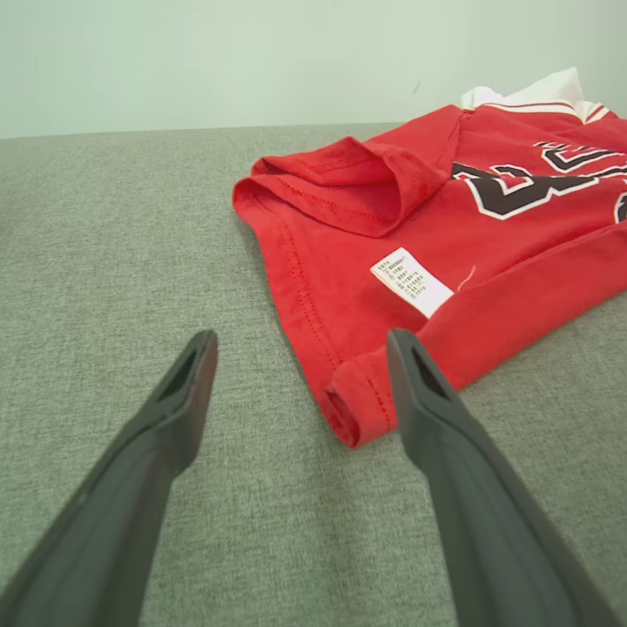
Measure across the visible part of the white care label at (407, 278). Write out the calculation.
Physical size ≈ 3.1 cm
Edge pixels: (384, 258), (439, 306)
Size in the image = √((439 − 384)² + (306 − 258)²) = 73 px
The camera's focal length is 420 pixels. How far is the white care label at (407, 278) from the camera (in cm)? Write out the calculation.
Depth = focal length × physical size / size in the image = 420 × 3.1 / 73 = 17.8 cm
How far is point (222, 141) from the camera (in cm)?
35.2
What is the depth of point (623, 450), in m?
0.161
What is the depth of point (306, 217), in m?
0.231
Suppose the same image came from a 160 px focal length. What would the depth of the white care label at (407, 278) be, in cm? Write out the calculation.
Depth = focal length × physical size / size in the image = 160 × 3.1 / 73 = 6.8 cm
